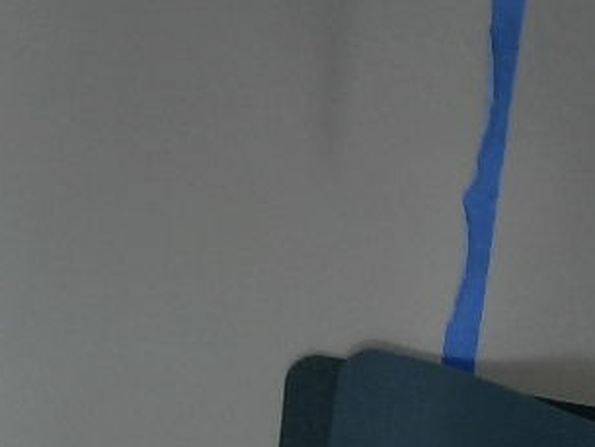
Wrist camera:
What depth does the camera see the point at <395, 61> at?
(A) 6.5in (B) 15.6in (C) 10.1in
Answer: C
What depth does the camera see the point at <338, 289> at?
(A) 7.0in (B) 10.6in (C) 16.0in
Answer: B
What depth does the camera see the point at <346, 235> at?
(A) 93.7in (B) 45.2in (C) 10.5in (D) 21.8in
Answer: C
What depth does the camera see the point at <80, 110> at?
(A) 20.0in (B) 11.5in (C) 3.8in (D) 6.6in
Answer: B
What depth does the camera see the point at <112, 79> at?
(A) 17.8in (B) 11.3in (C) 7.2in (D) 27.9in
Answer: B
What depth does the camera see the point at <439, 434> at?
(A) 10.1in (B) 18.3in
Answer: A
